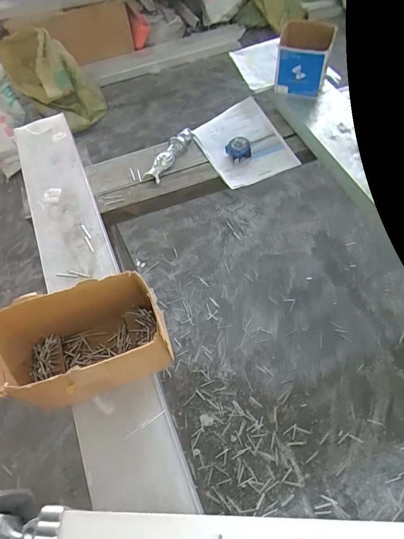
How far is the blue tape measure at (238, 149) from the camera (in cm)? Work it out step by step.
Endpoints: (225, 149), (251, 149)
Actual size ≈ 7.1 cm
Size in pixels = 251 − 225 = 26 px
Focal length ≈ 360 px
Distance from the camera = focal length × actual size / size in pixels = 360 × 7.1 / 26 = 98.3 cm
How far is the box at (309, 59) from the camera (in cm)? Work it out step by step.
Endpoints: (310, 20), (296, 95)
Actual size ≈ 21.0 cm
Size in pixels = √((310 − 296)² + (95 − 20)²) = 76 px
Distance from the camera = focal length × actual size / size in pixels = 360 × 21.0 / 76 = 99.5 cm
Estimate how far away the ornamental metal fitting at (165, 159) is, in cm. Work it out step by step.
Endpoints: (190, 129), (151, 178)
Actual size ≈ 17.3 cm
Size in pixels = √((190 − 151)² + (178 − 129)²) = 63 px
Distance from the camera = focal length × actual size / size in pixels = 360 × 17.3 / 63 = 98.9 cm
